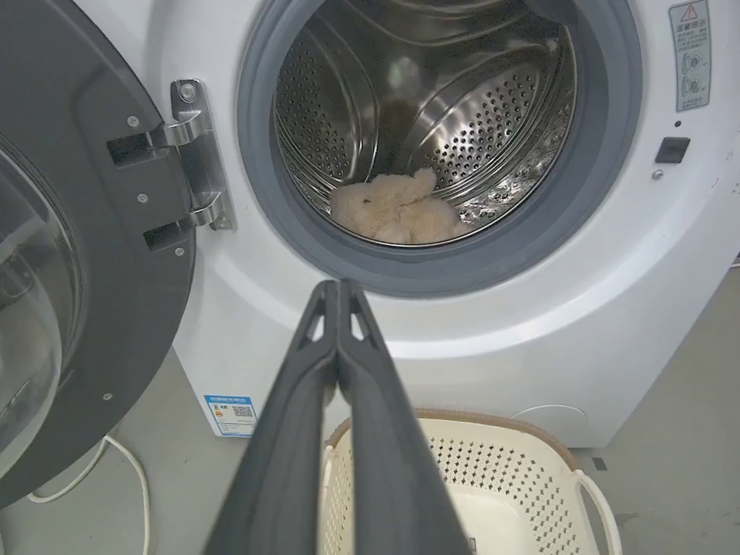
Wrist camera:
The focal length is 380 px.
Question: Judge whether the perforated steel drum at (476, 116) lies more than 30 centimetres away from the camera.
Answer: Yep

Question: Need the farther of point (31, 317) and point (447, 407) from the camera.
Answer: Point (447, 407)

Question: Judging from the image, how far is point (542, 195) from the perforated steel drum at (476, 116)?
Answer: About 32.9 centimetres

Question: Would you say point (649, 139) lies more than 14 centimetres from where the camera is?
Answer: Yep

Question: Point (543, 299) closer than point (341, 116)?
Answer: Yep

